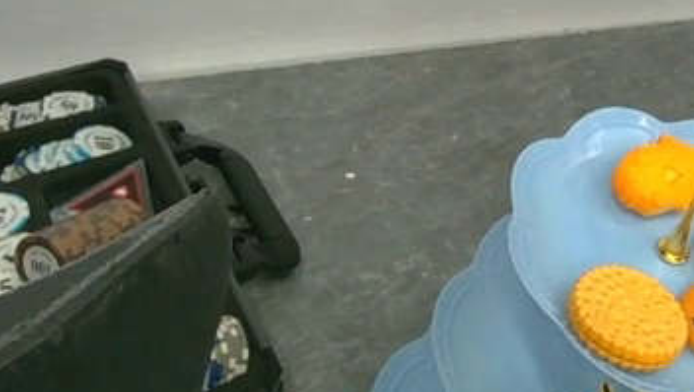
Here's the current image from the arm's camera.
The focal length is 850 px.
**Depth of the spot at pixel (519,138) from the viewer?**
It's 71.3 cm away.

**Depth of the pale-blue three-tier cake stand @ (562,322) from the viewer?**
It's 32.9 cm away.

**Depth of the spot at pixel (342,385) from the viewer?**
It's 55.4 cm away.

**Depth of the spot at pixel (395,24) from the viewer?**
It's 80.4 cm away.

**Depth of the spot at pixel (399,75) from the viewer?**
It's 77.3 cm away.

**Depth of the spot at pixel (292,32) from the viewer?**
It's 78.9 cm away.

